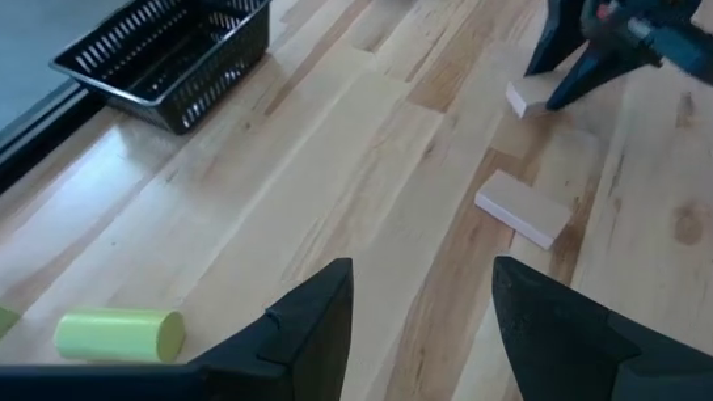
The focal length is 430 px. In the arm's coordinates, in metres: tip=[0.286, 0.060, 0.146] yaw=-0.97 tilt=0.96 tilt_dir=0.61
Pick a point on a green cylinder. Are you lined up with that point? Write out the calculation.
Green cylinder: pixel (118, 336)
Going straight down, the gripper lands at: (413, 400)
Gap right in the image ≈ -0.168 m
Gap up in the image ≈ 0.029 m
Image right, in the arm's axes = (cos(yaw), sin(yaw)) = (cos(-0.97), sin(-0.97)) = (0.565, -0.825)
Image up, in the arm's axes = (-sin(yaw), cos(yaw)) = (0.825, 0.565)
Move = gap right × image right + gap up × image up = -0.168 × (0.565, -0.825) + 0.029 × (0.825, 0.565) = (-0.071, 0.155) m
Goal = tip + move = (0.286, 0.060) + (-0.071, 0.155) = (0.215, 0.215) m
Distance to move = √((-0.071)² + 0.155²) = 0.170 m
Lined up (within 0.02 m)? 0.170 ≥ 0.02, so no
